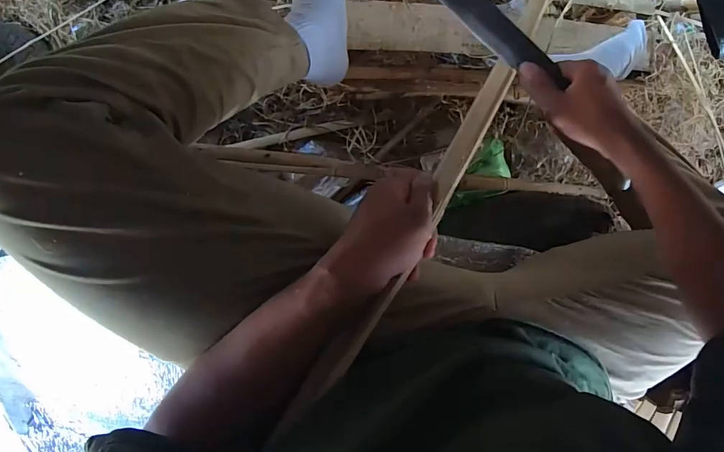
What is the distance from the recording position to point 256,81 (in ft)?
1.62

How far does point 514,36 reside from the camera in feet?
1.37

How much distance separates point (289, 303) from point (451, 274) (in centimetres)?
19.5

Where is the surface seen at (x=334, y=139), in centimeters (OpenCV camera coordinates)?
(-6.3, -19.5, 99.1)

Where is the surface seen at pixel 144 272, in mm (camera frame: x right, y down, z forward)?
(-171, 41, 317)

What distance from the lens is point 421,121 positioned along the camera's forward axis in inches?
39.63

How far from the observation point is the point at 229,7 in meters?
0.48

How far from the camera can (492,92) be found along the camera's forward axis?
1.419 ft

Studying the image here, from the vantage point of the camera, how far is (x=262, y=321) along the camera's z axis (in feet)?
1.08

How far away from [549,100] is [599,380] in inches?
12.19

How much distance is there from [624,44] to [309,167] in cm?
59.6

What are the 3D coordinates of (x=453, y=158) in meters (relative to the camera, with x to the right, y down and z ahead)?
(0.086, -0.063, 0.407)

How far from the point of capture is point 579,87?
15.50 inches

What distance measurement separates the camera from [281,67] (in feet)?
1.72

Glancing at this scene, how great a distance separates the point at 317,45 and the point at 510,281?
38.9cm

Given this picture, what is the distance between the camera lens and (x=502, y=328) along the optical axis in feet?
1.27
